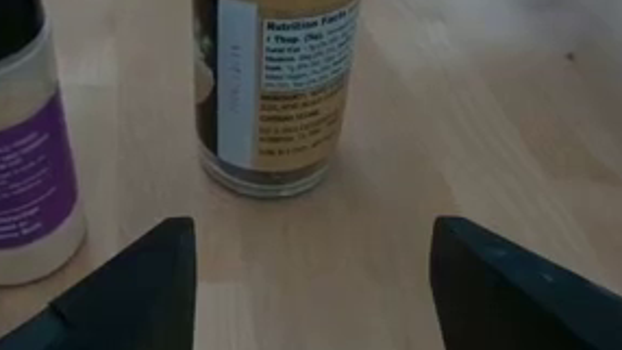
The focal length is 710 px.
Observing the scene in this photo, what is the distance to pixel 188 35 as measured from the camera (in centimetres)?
35.4

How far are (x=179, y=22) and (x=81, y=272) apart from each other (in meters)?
0.164

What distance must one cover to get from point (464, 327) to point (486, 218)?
19.3cm

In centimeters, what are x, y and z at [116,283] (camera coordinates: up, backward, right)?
(-1.2, -8.0, -2.2)

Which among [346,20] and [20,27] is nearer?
[20,27]

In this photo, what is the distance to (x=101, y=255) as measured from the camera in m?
0.250

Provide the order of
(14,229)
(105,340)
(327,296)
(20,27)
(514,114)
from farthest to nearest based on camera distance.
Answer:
1. (514,114)
2. (327,296)
3. (14,229)
4. (20,27)
5. (105,340)

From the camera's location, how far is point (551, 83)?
1.150ft

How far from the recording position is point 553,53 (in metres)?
0.370

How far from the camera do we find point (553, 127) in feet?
1.069

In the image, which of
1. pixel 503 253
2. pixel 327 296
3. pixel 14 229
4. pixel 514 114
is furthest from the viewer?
pixel 514 114

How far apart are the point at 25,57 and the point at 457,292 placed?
138 mm

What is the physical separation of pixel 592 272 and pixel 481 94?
0.104 m

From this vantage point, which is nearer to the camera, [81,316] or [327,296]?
[81,316]

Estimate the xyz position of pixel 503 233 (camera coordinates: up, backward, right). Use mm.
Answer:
(-22, -278, 72)

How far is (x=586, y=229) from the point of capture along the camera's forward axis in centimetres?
28.3

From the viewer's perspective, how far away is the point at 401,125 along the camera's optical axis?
31.7 centimetres

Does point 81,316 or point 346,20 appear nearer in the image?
point 81,316

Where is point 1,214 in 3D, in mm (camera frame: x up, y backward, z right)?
(-12, -210, -95)

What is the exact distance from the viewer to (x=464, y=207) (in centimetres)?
28.5

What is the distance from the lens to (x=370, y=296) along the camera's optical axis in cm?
25.0

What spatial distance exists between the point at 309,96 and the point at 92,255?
0.096m

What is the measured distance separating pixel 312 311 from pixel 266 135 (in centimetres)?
6.3
